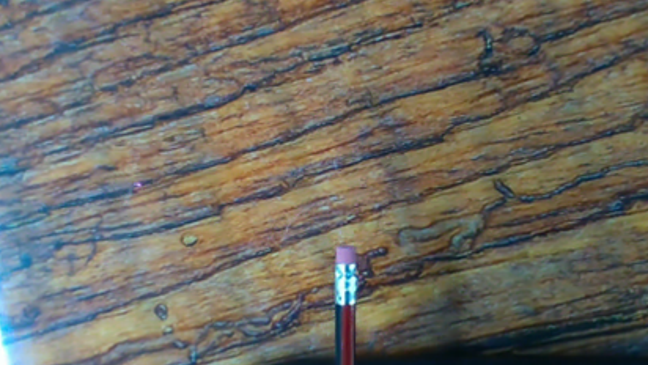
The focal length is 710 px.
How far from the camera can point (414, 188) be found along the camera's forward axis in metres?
0.302

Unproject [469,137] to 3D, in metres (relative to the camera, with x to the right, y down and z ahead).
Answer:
(0.062, -0.019, 0.300)

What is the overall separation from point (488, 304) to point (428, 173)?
6.2 cm

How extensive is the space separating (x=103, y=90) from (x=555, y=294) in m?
0.211

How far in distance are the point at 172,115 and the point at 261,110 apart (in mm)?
38

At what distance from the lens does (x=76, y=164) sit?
30.6 centimetres

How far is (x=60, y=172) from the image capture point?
0.306 metres

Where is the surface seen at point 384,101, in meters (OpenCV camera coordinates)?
(0.026, -0.034, 0.301)

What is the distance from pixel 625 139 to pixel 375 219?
112 mm

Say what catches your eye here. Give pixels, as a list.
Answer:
- pencil (346, 326)

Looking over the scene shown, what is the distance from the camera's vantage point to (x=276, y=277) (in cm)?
30.5

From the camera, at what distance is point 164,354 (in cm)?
30.7

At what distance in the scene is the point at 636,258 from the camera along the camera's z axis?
0.299m

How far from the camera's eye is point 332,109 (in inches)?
11.89

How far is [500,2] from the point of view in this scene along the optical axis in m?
0.298
